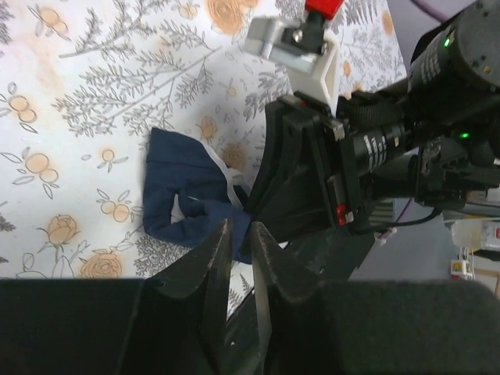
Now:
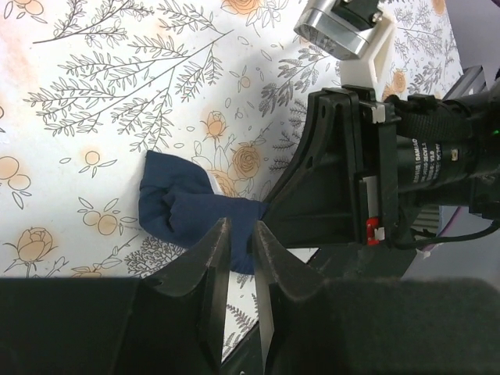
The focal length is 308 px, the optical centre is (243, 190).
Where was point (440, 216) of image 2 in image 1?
[393, 208]
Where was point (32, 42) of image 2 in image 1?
[58, 56]
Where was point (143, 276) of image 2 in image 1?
[150, 258]
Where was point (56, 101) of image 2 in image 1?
[78, 107]
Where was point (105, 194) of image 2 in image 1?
[118, 186]
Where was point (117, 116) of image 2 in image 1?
[128, 119]
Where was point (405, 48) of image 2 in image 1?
[361, 63]
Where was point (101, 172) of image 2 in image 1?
[116, 167]
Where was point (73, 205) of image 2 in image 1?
[93, 195]
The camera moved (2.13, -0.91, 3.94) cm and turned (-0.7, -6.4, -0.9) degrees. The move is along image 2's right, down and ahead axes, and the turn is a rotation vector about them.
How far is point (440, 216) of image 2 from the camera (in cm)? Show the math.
In image 1: (393, 208)
Lens distortion: small
Without the rotation = (393, 208) rotated by (0.7, 6.4, 0.9) degrees = (438, 208)
Parallax in y = 208 - 216 = -8 px, too small to triangulate
Depth by eye ≈ 44.0 cm
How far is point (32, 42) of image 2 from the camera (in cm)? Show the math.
In image 1: (58, 56)
Lens distortion: small
Without the rotation = (58, 56) rotated by (0.7, 6.4, 0.9) degrees = (103, 57)
Parallax in x = 103 - 32 = 71 px
Pixels from centre = 103 - 243 = -140 px
Depth = (focal length · move right - pixels from centre · move ahead) / parallax = (308 · 2.13 - (-140) · 3.94) / 71 = (656.04 - (-551.6)) / 71 = 1207.64 / 71 = 17.0 cm
